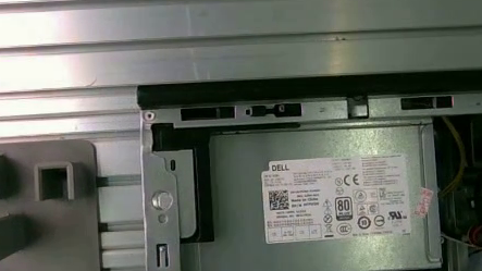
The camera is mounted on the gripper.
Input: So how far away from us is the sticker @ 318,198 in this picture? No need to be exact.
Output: Approximately 9 in
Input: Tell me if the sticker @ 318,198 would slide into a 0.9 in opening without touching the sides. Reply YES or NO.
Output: NO
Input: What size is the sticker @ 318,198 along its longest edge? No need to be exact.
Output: Approximately 3 in
